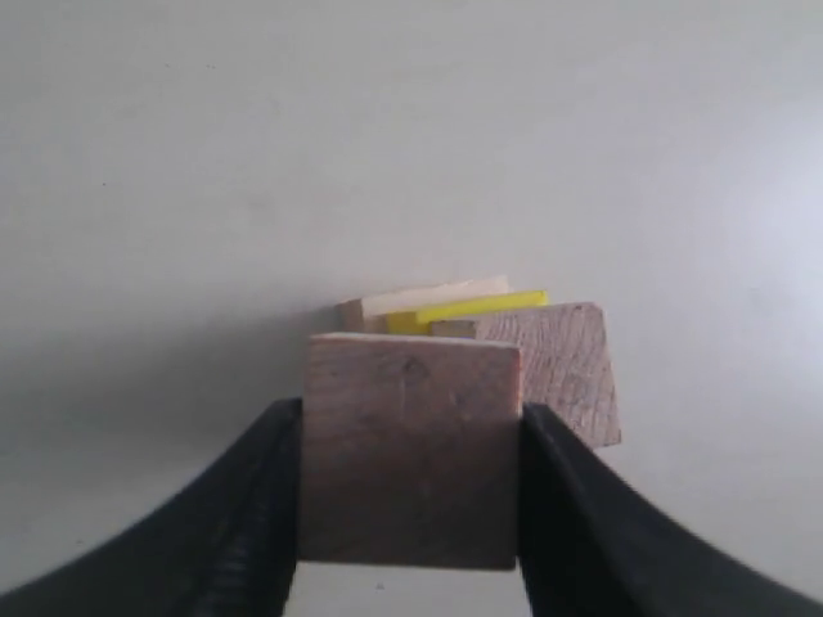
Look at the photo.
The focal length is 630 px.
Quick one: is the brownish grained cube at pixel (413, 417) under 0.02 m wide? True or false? False
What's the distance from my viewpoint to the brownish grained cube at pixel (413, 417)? 0.108 m
